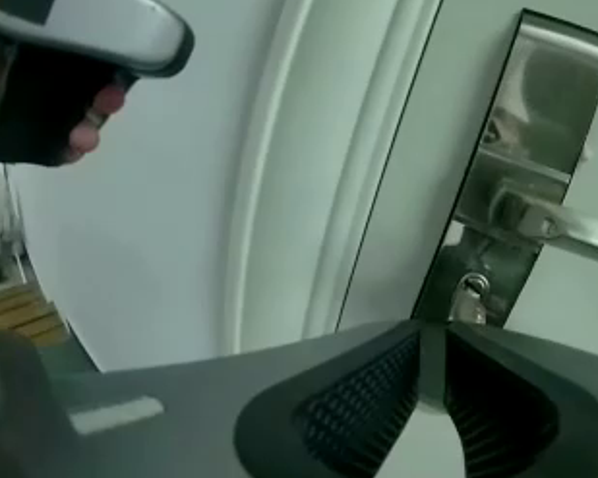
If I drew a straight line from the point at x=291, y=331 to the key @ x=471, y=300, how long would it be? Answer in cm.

That's roughly 17.7 cm.

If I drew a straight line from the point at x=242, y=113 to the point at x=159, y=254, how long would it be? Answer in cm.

That's roughly 24.5 cm.

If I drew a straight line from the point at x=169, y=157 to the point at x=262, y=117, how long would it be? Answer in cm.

That's roughly 19.2 cm.

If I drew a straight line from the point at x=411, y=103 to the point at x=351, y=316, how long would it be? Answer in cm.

That's roughly 18.2 cm.

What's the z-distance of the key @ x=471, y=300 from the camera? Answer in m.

0.184 m.

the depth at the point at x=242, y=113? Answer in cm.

Maybe 27.3 cm.

